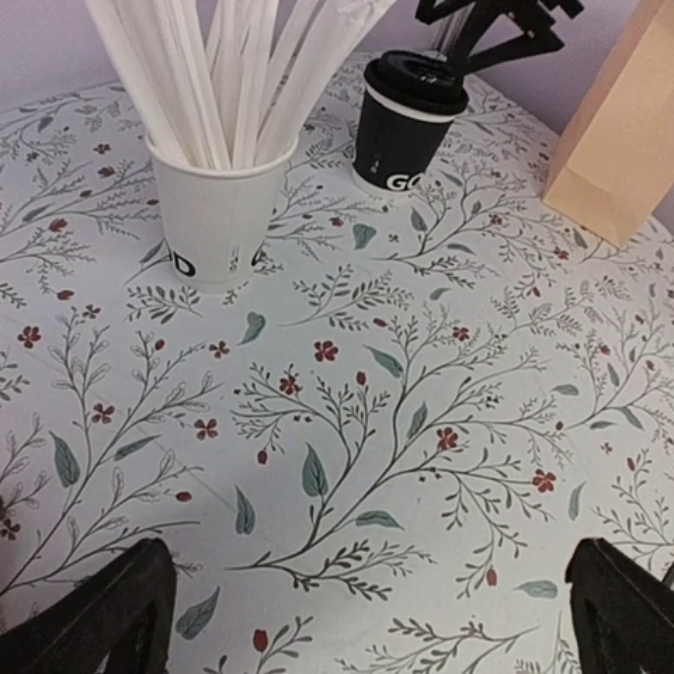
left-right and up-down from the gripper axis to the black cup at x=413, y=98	Right 1.2 in, up 4.0 in.
